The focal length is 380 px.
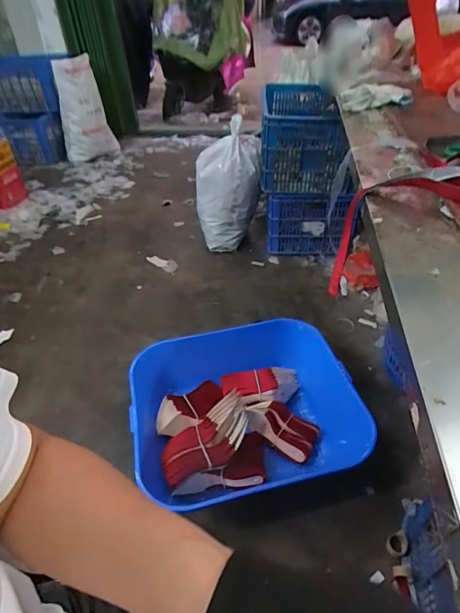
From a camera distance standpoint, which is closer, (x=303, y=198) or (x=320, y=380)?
(x=320, y=380)

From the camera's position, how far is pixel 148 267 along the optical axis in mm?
1872

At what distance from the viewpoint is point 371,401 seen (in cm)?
121.0

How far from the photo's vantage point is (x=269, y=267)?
5.853 ft

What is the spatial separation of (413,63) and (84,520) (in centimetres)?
173.5

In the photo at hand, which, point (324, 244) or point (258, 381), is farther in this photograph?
point (324, 244)

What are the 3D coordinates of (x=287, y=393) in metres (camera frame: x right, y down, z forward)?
(0.179, 0.272, 1.196)

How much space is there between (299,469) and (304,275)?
2.982 feet

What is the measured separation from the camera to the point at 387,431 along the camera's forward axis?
1085mm

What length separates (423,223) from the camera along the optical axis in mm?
631

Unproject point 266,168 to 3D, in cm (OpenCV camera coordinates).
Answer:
(14.9, -56.9, 158.8)

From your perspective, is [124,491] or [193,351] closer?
[124,491]

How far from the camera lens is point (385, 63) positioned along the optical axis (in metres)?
1.38

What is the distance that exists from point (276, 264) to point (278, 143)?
1.707 feet

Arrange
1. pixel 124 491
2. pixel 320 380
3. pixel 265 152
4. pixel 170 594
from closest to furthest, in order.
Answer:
pixel 170 594
pixel 124 491
pixel 320 380
pixel 265 152

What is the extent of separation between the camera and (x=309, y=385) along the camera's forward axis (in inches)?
48.45

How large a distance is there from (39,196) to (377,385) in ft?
7.72

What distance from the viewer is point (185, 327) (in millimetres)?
1461

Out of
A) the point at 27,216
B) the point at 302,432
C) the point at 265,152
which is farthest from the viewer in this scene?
the point at 27,216

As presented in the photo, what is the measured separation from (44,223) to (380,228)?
207.7cm

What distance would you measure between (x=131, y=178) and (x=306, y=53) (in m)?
1.40

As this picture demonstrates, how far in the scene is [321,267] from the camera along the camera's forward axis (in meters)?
1.76

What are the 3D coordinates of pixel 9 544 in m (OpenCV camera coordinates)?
(-0.150, 0.162, 0.262)
